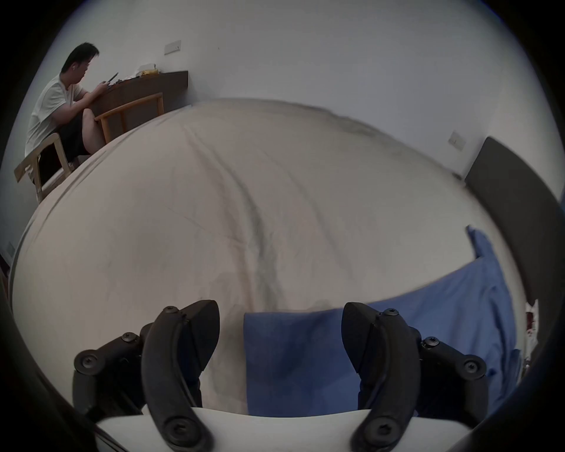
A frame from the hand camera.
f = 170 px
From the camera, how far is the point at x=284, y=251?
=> 15.4 centimetres.
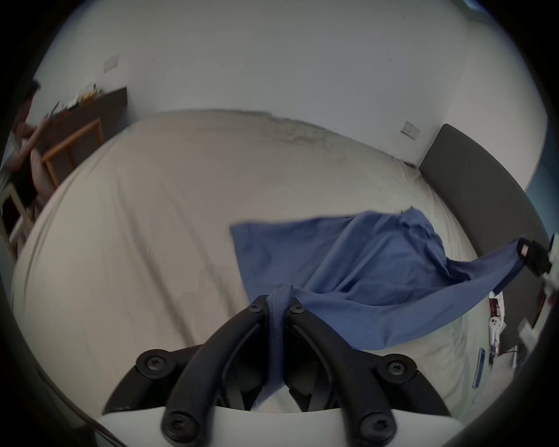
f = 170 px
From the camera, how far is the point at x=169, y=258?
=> 21.1 centimetres.
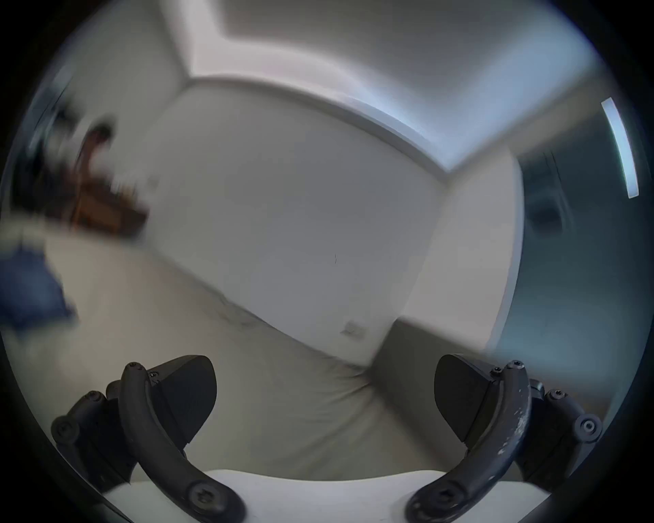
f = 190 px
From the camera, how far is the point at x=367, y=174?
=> 147.9 centimetres.
